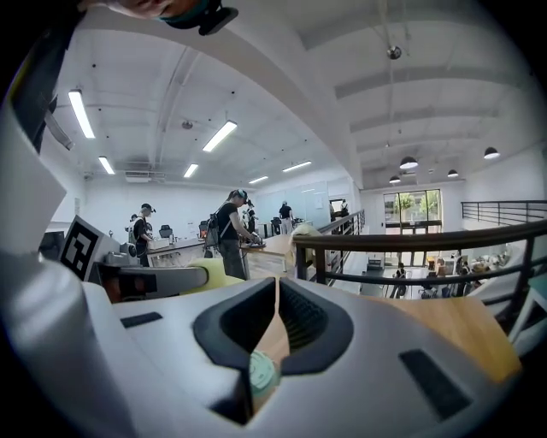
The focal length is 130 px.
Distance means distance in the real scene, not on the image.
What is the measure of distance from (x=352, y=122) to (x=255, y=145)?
3.021 meters

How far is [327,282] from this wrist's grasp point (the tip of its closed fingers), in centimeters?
78.1

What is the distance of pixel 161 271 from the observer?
10.1 centimetres

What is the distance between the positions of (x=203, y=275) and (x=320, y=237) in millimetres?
663

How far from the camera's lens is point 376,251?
1.718 feet

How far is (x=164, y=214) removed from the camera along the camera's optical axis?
411.5cm

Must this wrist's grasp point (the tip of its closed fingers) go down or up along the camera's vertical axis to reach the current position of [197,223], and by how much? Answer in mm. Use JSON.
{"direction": "down", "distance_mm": 281}

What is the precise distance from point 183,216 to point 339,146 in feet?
19.060

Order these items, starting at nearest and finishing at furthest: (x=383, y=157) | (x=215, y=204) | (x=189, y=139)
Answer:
(x=189, y=139), (x=383, y=157), (x=215, y=204)

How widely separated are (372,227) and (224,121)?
6674 mm

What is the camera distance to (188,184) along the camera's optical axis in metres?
4.858

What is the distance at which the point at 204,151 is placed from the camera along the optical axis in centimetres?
384.0

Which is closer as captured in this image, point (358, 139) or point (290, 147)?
point (358, 139)

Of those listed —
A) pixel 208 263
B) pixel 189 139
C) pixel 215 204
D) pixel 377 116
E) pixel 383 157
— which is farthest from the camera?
pixel 215 204

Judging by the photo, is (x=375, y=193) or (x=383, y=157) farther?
(x=375, y=193)

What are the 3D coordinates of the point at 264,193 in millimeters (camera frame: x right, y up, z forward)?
(-614, 1036, 5921)

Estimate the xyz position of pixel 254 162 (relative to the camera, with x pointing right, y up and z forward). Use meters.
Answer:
(-1.006, 2.275, 5.258)

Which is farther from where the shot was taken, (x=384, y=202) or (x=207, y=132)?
(x=384, y=202)

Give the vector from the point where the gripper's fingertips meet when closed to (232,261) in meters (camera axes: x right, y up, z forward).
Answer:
(-0.562, -0.511, 1.404)

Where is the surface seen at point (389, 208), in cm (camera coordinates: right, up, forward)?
(481.9, 33.4, 456.5)

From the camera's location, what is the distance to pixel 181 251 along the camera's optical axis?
1.809 m

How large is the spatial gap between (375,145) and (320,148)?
192.4 centimetres

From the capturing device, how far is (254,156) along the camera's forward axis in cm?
474.6

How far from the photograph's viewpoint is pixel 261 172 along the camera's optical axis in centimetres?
597.0

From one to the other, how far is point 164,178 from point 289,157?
512.3 cm

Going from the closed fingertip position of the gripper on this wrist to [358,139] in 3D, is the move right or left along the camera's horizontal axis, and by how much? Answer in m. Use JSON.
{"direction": "right", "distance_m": 2.518}

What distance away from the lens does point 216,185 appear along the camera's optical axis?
5696 mm
